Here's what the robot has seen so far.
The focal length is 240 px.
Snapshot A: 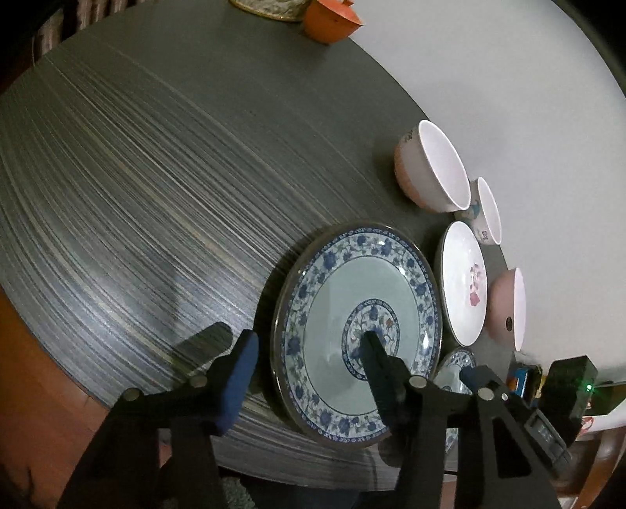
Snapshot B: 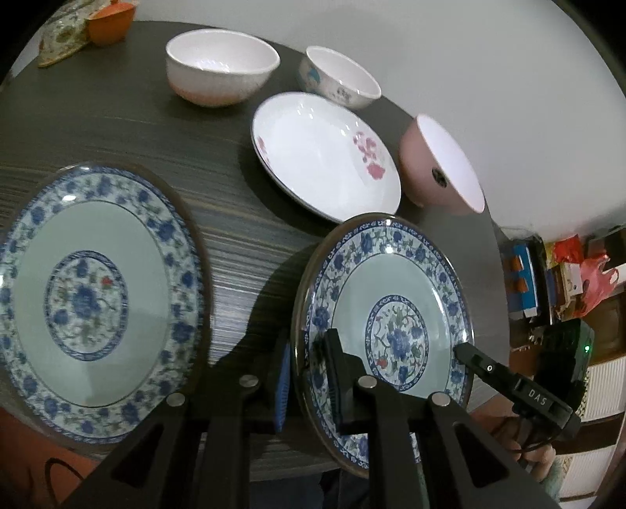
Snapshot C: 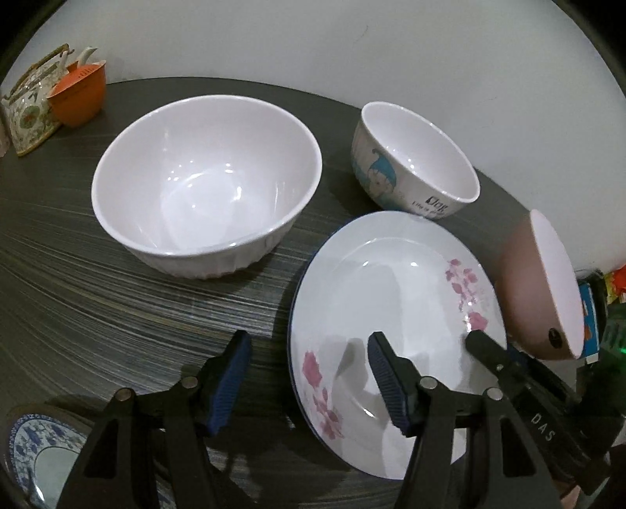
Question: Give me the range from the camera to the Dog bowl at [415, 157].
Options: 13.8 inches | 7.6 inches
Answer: 7.6 inches

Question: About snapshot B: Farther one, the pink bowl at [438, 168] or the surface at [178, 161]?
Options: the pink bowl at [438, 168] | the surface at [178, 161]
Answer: the pink bowl at [438, 168]

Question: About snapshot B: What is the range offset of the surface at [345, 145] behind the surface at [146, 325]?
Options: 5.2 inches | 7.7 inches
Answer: 5.2 inches

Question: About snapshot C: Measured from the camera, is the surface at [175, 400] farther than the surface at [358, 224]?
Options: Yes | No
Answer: No

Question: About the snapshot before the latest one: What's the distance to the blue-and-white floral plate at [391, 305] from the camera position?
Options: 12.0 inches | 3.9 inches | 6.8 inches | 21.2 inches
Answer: 6.8 inches

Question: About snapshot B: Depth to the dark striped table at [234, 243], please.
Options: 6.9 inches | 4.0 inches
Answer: 6.9 inches

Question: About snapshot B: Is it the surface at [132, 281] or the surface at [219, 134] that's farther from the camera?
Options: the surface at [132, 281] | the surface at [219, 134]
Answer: the surface at [219, 134]

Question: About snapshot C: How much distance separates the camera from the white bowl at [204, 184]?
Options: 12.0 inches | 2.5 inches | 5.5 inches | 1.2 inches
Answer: 5.5 inches

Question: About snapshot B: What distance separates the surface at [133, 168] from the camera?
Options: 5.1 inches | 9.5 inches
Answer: 5.1 inches

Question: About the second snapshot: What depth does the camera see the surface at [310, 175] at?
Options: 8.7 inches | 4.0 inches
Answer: 8.7 inches

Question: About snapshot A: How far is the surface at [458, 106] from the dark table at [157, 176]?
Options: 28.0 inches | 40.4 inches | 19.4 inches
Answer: 19.4 inches

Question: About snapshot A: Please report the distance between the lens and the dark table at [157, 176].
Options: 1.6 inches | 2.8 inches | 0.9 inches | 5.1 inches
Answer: 5.1 inches

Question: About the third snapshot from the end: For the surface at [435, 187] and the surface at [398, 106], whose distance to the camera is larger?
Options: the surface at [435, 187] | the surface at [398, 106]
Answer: the surface at [398, 106]

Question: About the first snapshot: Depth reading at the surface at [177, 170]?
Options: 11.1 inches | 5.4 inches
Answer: 5.4 inches

